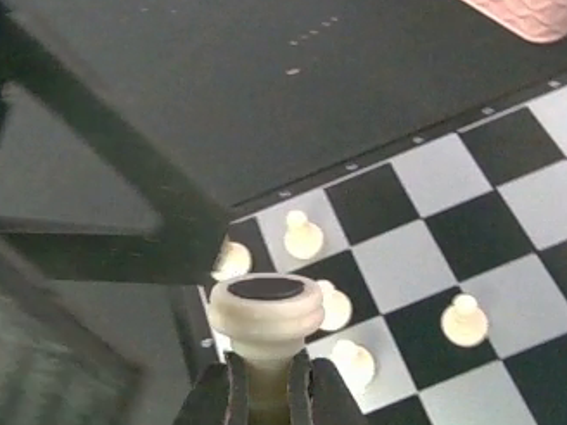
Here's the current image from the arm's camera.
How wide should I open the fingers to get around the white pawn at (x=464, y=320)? 1.6 centimetres
